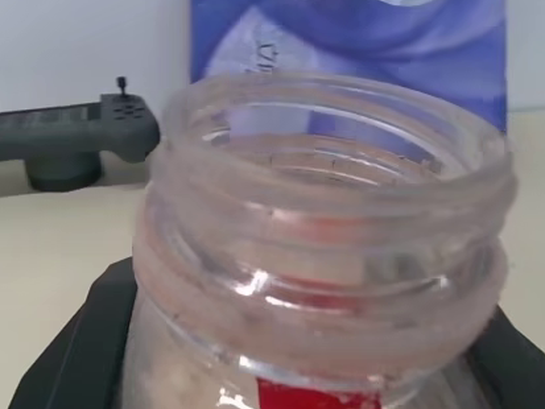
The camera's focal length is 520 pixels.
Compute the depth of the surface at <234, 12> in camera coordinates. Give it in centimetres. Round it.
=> Roughly 37 cm.
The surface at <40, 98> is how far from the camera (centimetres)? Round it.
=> About 45 cm.
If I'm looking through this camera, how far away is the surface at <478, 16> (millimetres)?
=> About 400 mm.
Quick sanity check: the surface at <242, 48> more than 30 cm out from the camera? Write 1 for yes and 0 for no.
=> 1
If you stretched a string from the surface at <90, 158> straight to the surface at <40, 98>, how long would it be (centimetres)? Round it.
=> Just about 9 cm.
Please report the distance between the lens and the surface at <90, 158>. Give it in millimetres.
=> 411 mm, roughly.
